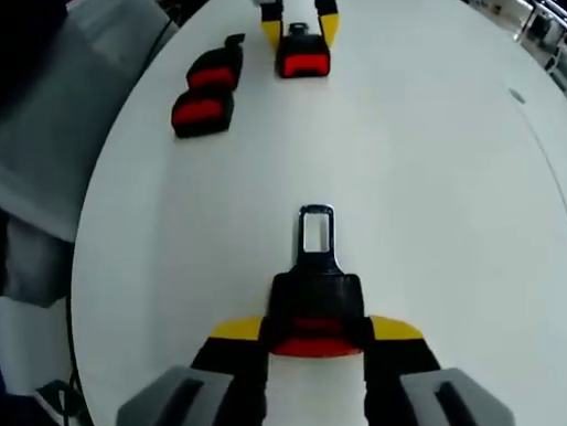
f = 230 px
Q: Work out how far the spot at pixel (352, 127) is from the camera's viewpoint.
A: about 18.2cm
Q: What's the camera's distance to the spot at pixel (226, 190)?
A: about 16.9cm
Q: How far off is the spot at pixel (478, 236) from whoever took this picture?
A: about 13.7cm
